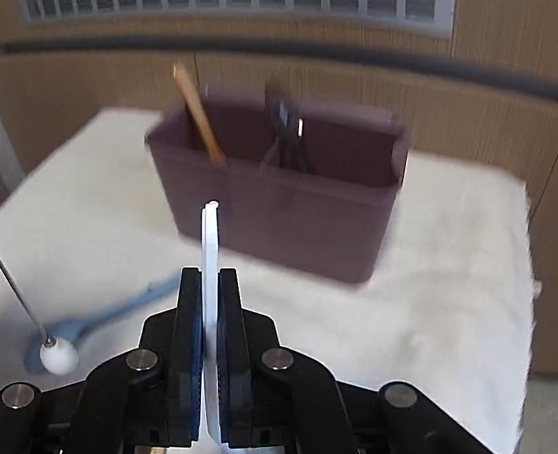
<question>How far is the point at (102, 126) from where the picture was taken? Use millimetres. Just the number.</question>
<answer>504</answer>
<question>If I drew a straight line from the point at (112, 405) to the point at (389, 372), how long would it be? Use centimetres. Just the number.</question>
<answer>23.6</answer>
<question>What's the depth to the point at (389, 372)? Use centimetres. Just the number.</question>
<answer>26.3</answer>
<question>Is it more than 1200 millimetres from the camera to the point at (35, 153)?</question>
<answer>No</answer>
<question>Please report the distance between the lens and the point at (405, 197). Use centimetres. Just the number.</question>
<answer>38.8</answer>
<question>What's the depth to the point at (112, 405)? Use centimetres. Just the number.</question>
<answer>6.6</answer>
